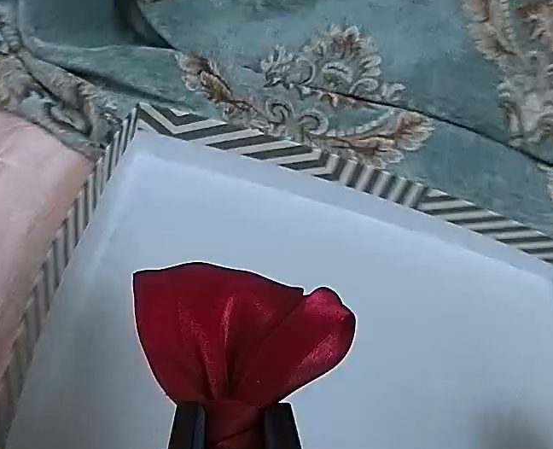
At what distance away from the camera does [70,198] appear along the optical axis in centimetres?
27.5

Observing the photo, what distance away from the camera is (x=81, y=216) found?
0.229 metres

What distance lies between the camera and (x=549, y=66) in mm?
394

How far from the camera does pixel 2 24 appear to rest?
1.013 feet

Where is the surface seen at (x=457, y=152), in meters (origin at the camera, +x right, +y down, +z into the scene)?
(0.143, -0.059, 0.398)

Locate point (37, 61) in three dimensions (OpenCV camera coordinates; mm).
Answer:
(-156, -114, 317)

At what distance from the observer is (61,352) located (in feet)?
0.674

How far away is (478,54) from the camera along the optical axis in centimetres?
38.3

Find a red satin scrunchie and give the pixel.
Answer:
(237, 335)

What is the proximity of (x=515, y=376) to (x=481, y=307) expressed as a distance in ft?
0.160

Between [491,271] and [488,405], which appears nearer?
[488,405]

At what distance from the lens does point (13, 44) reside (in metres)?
0.311

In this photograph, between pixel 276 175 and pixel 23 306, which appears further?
pixel 276 175

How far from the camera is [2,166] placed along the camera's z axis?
271 millimetres

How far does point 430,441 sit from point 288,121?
0.232 metres

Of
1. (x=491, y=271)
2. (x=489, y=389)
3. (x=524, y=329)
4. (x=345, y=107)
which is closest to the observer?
(x=489, y=389)

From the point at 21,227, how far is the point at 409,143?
0.273 metres

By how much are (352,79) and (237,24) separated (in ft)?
0.308
